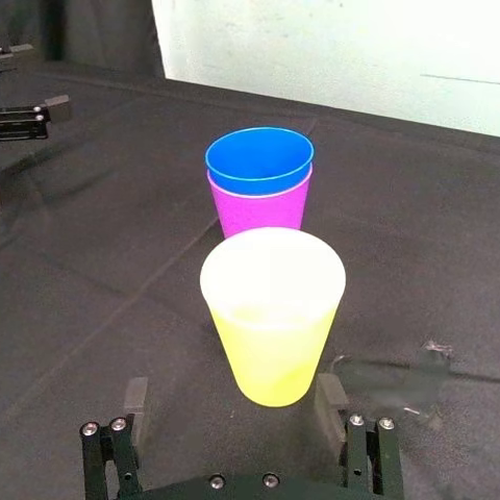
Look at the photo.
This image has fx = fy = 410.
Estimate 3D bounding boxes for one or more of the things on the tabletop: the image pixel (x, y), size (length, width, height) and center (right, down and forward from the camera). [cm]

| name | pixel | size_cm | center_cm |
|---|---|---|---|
| yellow cup | [272, 296] | [6.1, 5.8, 8.3] | [1.1, 4.1, 21.2] |

